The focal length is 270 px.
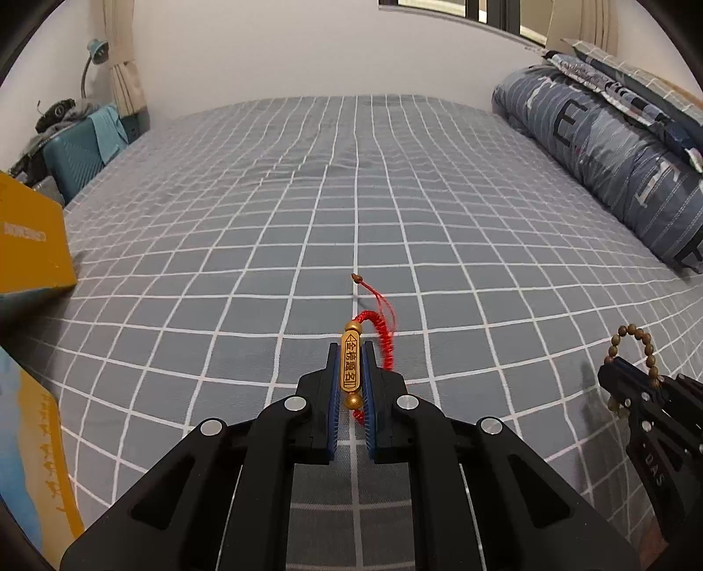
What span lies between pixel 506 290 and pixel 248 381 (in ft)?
0.73

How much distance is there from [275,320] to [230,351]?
0.04 m

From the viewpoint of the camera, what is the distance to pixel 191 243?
0.27 meters

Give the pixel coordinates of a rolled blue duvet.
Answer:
[615, 145]

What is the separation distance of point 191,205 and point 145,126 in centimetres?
97.8

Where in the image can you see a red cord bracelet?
(352, 367)

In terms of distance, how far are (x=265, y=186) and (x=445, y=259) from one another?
0.29 meters

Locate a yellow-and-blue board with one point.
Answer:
(31,444)

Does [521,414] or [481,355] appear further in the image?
[481,355]

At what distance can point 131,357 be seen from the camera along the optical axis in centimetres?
15.6

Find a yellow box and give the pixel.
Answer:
(31,246)

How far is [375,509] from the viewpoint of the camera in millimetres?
101

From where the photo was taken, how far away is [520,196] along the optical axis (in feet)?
1.29

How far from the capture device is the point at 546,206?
37.4cm

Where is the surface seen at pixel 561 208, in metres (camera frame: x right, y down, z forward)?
(0.396, -0.149, 0.375)

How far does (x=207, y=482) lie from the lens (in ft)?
0.14

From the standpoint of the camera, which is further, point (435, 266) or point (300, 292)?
point (435, 266)

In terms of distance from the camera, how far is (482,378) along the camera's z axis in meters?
0.15

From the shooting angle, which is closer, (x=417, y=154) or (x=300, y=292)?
(x=300, y=292)

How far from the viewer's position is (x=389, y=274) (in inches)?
9.11

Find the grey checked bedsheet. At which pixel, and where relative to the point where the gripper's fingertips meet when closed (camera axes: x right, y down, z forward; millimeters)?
(352, 198), offset (3, -155, 215)

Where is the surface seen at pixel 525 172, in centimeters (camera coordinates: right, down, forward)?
(40.9, -27.0, 49.0)
